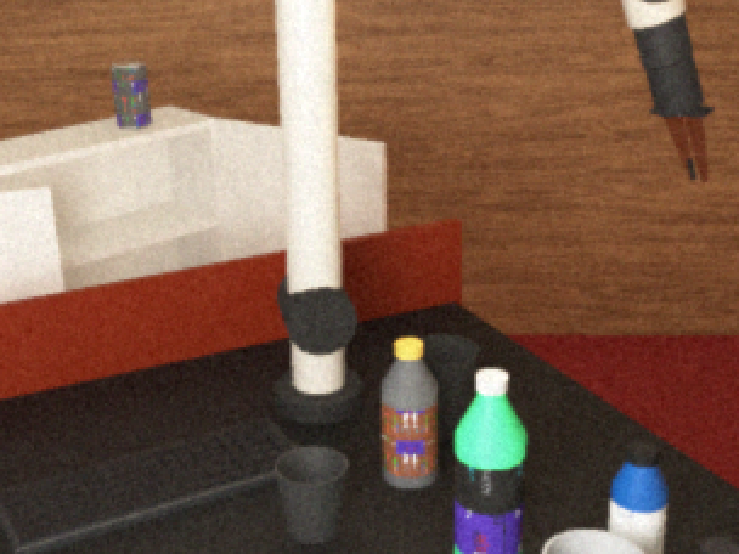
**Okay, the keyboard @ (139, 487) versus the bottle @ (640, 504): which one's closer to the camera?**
bottle

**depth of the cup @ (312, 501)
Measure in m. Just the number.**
1.14

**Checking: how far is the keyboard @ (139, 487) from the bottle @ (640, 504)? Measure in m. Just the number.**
0.55

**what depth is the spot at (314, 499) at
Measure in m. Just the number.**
1.14

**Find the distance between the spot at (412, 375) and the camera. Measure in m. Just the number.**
1.23

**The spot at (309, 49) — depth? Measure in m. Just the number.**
1.26

